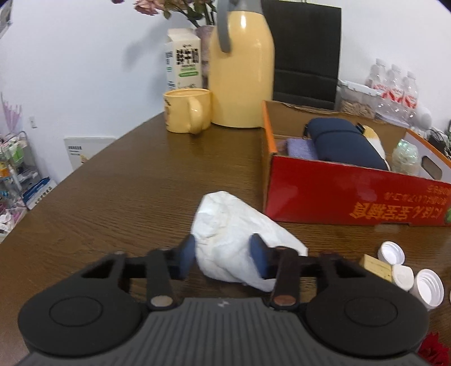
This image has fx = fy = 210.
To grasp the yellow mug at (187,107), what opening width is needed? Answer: About 9.3 centimeters.
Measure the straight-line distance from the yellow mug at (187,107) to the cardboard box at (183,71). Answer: About 16.3 centimeters.
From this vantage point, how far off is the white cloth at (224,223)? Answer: About 14.6 centimeters.
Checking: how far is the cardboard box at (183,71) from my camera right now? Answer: About 44.6 centimeters.
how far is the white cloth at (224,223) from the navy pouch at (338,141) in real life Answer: About 14.5 centimeters.
